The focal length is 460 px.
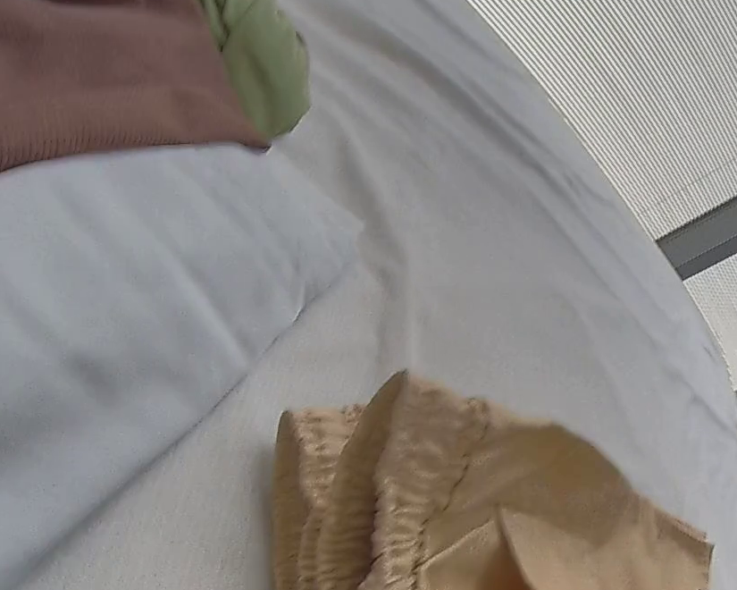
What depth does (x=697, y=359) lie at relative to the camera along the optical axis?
832 millimetres

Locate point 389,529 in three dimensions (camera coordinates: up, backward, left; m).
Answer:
(-0.063, -0.117, -0.004)

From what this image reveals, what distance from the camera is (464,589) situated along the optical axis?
5.45 inches

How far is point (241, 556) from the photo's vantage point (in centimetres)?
14.3

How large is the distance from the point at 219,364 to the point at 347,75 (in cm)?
27.1

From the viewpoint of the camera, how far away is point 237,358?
0.171m

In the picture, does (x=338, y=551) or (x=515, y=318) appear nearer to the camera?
(x=338, y=551)

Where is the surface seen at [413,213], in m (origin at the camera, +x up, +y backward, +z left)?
(0.056, -0.318, -0.029)

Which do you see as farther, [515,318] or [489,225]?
[489,225]

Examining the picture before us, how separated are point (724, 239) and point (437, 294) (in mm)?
1347

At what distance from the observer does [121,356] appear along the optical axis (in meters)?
0.133

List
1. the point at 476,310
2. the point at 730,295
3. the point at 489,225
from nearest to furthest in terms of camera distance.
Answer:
the point at 476,310, the point at 489,225, the point at 730,295

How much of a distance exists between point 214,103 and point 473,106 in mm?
383

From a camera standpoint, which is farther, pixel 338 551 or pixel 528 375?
pixel 528 375

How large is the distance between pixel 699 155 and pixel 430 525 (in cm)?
143.7

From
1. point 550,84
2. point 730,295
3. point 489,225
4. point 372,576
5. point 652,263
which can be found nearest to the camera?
point 372,576

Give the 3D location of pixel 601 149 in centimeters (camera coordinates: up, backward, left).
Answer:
(43.3, -119.7, -63.6)

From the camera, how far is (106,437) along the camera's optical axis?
0.415 feet

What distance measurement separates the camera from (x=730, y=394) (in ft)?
3.390

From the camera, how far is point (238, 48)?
0.226 meters

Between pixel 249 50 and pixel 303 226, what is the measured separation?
0.102m

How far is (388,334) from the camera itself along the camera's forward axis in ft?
0.801

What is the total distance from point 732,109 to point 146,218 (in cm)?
144.0
